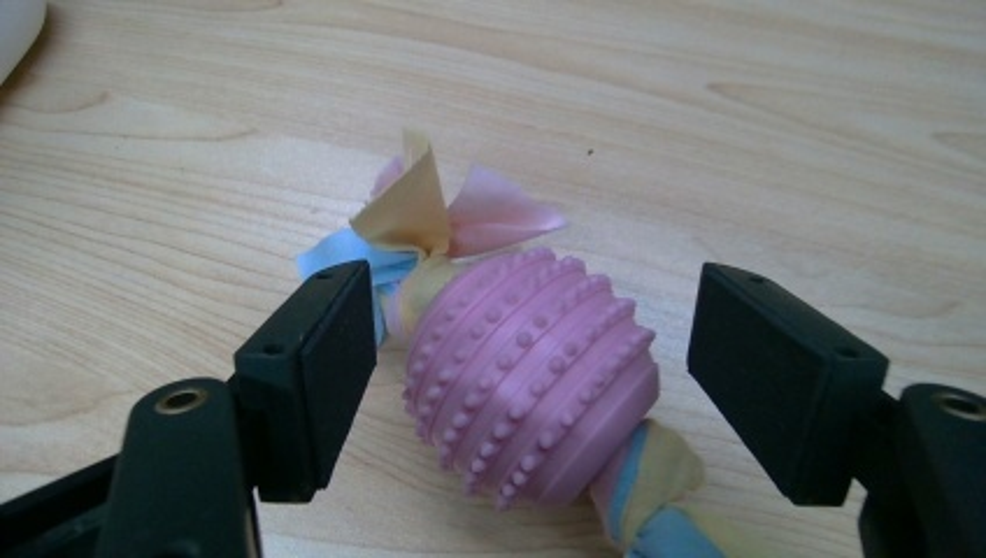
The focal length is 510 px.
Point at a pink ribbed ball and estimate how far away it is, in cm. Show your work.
Pixel: (531, 389)
Opposite edges: (438, 295), (610, 451)
Span in pixels = √((610 − 438)² + (451 − 295)²) = 232 px
True span ≈ 4.5 cm
Distance = focal length × true span ÷ span in pixels = 510 × 4.5 ÷ 232 = 9.9 cm
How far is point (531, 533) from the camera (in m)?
0.133
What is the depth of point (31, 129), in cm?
19.0
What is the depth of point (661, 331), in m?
0.151
